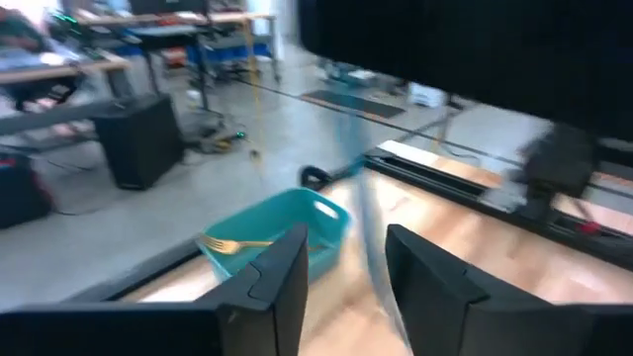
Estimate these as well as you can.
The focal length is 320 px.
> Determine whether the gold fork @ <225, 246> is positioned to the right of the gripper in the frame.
no
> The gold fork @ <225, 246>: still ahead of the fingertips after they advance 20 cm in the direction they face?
yes
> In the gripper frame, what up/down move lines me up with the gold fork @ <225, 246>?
down 19.4 cm
